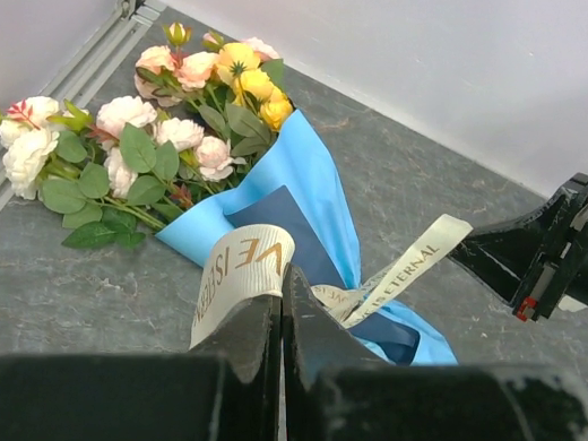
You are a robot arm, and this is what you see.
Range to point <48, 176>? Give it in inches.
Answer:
17.6 in
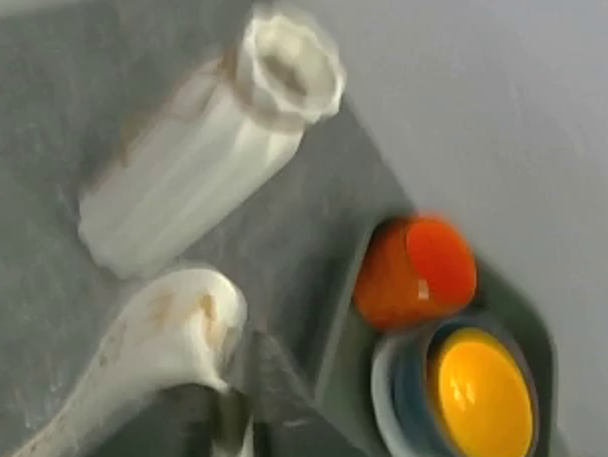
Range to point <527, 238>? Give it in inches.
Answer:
33.1 in
